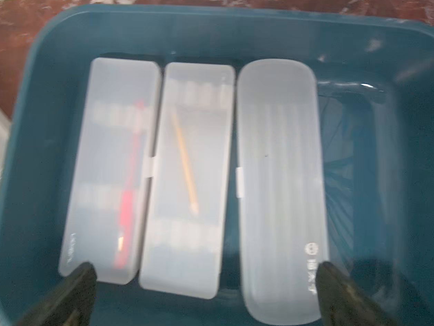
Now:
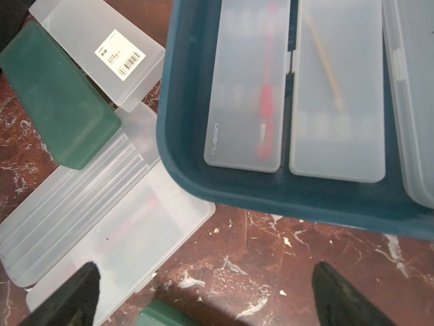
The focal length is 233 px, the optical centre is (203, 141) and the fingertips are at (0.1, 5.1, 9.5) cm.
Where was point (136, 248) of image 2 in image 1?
out of view
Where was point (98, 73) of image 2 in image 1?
out of view
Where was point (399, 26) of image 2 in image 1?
[241, 145]
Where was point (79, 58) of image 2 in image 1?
out of view
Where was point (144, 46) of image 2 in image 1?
out of view
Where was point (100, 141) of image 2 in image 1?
out of view
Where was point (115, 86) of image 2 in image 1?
out of view
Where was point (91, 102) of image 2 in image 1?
out of view
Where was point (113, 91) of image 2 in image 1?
out of view
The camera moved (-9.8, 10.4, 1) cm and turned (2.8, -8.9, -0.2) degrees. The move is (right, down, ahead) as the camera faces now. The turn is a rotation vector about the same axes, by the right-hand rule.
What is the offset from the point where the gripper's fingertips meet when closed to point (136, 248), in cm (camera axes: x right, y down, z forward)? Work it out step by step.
In image 1: out of view, so can't triangulate
Depth by eye ≈ 21.6 cm
Right of the camera ≈ -6.2 cm
Down from the camera ≈ 9.3 cm
From the fingertips = (right, down, depth) - fingertips = (-6.2, 9.3, 21.6) - (0.1, 5.1, 9.5) = (-6.3, 4.2, 12.1) cm
Between the fingers? no
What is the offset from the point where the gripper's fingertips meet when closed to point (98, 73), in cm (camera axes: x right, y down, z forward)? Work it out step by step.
In image 1: out of view, so can't triangulate
Depth by eye ≈ 24.0 cm
Right of the camera ≈ -10.8 cm
Down from the camera ≈ -6.5 cm
From the fingertips = (right, down, depth) - fingertips = (-10.8, -6.5, 24.0) - (0.1, 5.1, 9.5) = (-10.9, -11.6, 14.5) cm
Between the fingers? no
